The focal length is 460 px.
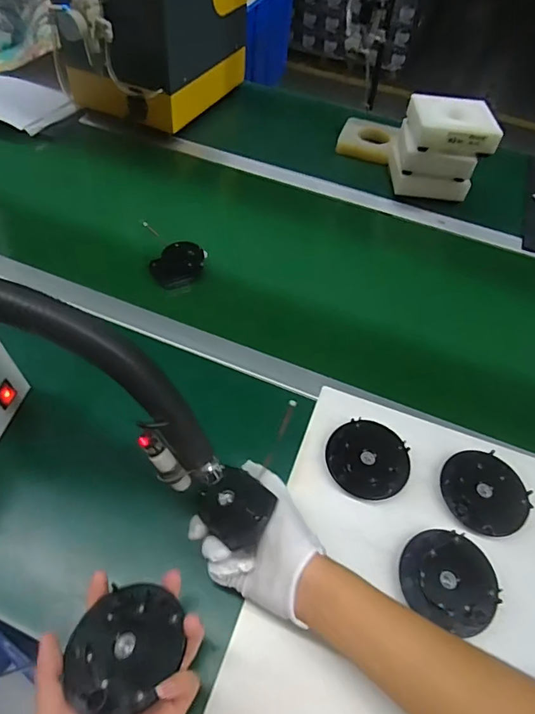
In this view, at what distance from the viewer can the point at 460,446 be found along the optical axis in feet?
1.778

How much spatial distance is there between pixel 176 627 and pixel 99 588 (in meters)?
0.079

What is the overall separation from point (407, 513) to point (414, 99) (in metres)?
0.702

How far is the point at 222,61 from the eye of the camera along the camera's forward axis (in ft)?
3.233

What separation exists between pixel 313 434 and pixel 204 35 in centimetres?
81.5

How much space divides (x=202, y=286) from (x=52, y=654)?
27.66 inches

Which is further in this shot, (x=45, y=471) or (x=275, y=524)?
(x=45, y=471)

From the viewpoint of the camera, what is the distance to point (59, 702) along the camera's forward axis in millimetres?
333

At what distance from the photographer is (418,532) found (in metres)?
0.483

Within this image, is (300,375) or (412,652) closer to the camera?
(412,652)

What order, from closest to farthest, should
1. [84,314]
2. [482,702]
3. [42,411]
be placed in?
[482,702]
[42,411]
[84,314]

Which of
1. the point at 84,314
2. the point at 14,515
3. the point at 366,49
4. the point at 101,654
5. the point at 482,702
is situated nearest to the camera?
the point at 482,702

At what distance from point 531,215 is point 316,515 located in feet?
2.378

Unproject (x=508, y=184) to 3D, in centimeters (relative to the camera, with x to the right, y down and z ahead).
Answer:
(45.9, -32.8, 87.8)

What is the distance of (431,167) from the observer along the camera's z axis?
0.819 m

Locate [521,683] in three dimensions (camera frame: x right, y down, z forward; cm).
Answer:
(18.1, 23.3, 33.0)

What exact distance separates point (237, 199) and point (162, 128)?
19.7 cm

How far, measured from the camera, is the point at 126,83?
34.13 inches

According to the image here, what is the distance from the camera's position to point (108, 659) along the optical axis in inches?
13.86

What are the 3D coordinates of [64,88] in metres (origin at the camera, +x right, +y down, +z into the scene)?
(-0.405, -0.537, 0.923)

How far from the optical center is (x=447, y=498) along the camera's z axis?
1.658 feet

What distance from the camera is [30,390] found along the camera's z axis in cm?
56.3

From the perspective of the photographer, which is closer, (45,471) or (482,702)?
(482,702)
